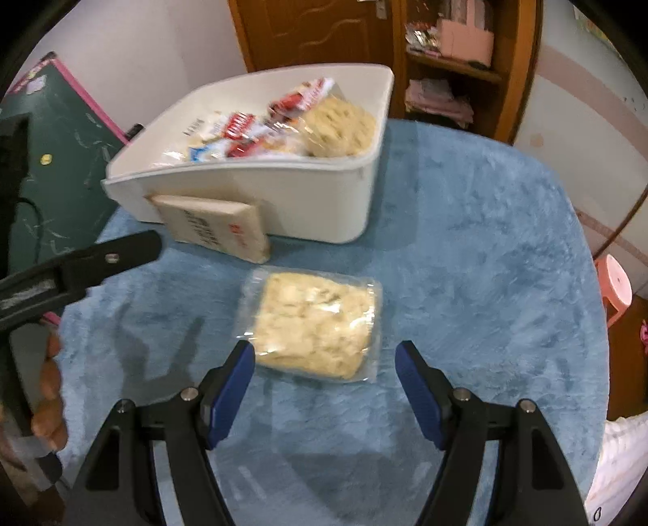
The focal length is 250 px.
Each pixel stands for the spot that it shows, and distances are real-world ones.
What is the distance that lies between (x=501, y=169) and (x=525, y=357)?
0.23 metres

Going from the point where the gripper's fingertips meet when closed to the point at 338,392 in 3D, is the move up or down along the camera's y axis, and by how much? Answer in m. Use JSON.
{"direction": "down", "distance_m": 0.036}

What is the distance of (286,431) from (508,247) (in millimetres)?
233

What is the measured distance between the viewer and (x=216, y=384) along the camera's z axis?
0.08m

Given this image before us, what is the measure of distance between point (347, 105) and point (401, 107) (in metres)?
1.26

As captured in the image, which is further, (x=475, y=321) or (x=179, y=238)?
(x=179, y=238)

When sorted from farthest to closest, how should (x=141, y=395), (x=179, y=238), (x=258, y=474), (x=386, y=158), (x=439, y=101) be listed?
(x=439, y=101) > (x=386, y=158) > (x=179, y=238) > (x=141, y=395) > (x=258, y=474)

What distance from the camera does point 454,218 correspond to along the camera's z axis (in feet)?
0.66

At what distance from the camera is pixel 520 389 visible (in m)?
0.12

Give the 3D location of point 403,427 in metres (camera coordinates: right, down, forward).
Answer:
(0.049, 0.093, 0.129)

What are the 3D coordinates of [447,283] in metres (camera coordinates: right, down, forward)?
(0.093, 0.003, 0.172)

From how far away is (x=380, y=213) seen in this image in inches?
8.27

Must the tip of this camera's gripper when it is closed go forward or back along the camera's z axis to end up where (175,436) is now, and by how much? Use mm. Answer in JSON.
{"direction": "back", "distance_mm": 78}

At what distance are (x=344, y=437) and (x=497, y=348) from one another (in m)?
0.12

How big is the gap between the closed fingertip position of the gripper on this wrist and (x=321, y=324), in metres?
0.01

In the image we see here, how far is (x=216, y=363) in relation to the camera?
0.533ft

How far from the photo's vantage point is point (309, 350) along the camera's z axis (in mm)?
130

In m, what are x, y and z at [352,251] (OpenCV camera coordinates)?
(0.022, -0.022, 0.195)

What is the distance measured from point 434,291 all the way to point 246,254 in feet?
0.49

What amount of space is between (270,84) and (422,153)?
0.785 ft

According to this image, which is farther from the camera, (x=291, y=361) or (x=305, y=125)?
(x=305, y=125)

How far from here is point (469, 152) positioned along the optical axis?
248 mm

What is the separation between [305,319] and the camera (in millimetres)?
136

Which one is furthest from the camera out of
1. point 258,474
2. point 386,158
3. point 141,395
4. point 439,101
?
point 439,101

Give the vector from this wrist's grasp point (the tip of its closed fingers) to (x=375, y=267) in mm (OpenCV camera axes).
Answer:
(37, -45, 56)

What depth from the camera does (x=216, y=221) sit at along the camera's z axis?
0.557 ft

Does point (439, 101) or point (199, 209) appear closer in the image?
point (199, 209)
